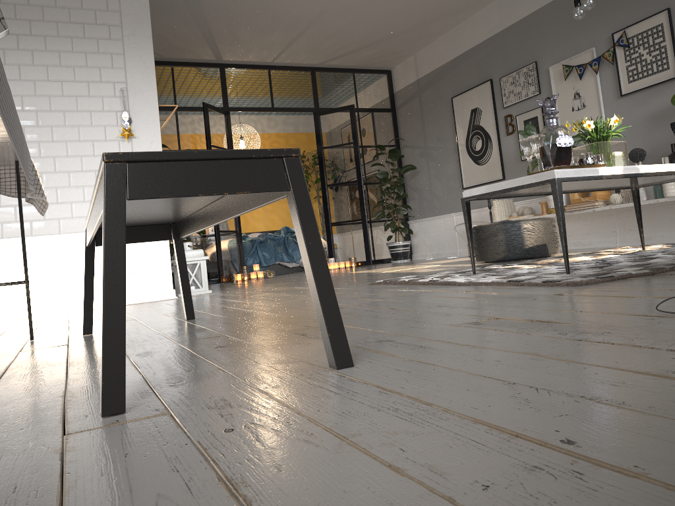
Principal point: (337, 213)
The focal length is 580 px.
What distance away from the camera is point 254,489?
0.59m

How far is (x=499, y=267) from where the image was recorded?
3.72 meters

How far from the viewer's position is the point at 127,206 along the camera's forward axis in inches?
70.2

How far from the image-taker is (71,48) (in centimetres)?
462

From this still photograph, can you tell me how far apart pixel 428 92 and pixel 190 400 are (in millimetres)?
7716

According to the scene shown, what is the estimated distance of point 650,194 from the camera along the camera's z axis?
5265 mm

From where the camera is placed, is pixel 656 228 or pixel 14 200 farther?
pixel 656 228

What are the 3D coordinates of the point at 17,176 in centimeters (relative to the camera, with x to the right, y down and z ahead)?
(-130, -15, 236)

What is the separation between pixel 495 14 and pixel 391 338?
636 centimetres

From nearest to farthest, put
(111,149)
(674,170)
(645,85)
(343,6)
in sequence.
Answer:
(674,170) → (111,149) → (645,85) → (343,6)

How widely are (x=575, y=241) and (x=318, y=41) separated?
4.03 metres

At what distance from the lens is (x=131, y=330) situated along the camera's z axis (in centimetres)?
245

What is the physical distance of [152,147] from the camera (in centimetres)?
480

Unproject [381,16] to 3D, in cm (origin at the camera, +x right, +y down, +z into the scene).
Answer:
(53, -237, 701)

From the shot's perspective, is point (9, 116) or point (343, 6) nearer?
point (9, 116)

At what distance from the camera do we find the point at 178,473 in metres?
0.66

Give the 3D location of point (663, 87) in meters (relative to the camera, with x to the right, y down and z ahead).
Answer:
(2.84, -1.10, 5.09)

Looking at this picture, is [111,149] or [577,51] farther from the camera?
[577,51]

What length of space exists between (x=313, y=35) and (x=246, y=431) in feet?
23.3

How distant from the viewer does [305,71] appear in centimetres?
857

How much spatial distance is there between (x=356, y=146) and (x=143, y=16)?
13.0ft

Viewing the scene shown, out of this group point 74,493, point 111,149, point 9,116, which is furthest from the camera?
point 111,149

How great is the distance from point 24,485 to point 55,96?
4449 mm
